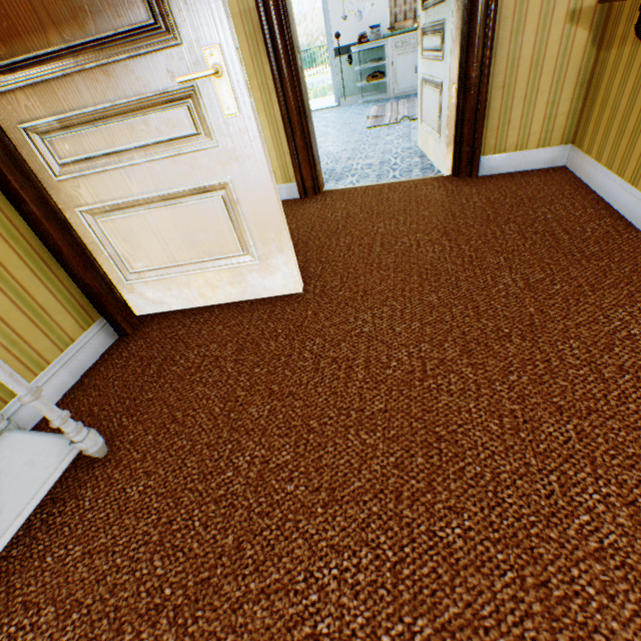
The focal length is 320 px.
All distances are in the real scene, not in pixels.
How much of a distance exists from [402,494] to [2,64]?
2.23 m

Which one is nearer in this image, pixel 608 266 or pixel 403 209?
pixel 608 266

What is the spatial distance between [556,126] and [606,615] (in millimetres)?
3101

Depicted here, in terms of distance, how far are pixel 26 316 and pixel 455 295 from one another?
6.94ft

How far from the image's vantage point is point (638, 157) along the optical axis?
1830 mm

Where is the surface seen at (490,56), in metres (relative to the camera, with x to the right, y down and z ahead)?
(1.22, -1.89, 2.30)

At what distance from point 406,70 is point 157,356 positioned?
25.3ft

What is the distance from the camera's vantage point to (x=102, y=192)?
1629mm

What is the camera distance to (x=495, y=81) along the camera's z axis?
95.9 inches

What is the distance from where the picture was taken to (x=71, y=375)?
1714mm

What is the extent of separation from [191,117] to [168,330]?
3.77 feet

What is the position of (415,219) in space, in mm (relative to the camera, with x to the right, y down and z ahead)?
(723, -769, 2449)

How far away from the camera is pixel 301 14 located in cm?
5691

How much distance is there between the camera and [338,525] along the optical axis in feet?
3.21

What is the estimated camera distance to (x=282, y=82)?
8.82 ft

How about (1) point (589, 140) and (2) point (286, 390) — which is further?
(1) point (589, 140)

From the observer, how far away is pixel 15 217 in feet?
4.88

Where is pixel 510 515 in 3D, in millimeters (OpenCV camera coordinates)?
(541, 556, 914)

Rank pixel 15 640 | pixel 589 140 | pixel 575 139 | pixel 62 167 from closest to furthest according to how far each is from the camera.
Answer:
pixel 15 640, pixel 62 167, pixel 589 140, pixel 575 139

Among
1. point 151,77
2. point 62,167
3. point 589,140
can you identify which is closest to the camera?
point 151,77

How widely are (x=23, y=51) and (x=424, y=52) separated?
335cm

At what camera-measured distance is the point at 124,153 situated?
1.51 m

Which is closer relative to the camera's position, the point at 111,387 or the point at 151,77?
the point at 151,77
